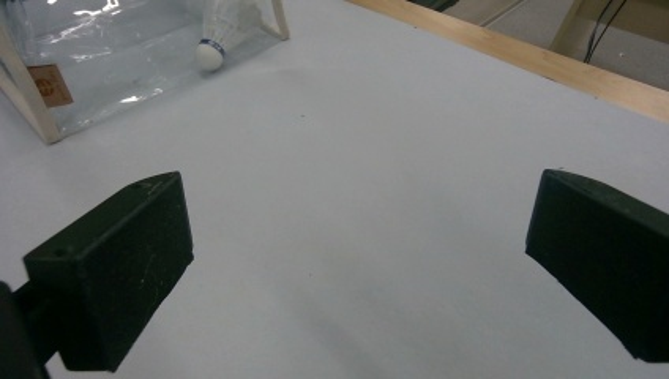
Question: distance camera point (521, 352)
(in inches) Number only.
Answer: 7.0

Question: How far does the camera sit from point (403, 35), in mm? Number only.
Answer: 388

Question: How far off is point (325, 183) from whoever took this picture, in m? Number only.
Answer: 0.249

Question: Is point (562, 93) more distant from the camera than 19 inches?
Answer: Nope

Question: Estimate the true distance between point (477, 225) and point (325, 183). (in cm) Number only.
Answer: 10.7

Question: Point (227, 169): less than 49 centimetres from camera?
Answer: Yep

